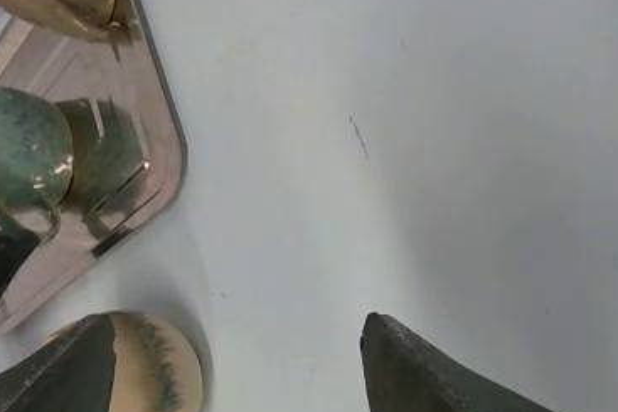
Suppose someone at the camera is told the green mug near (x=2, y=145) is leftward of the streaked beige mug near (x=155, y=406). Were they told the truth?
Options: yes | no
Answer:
yes
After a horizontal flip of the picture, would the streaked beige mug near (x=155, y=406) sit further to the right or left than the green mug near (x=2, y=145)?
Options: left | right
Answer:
left
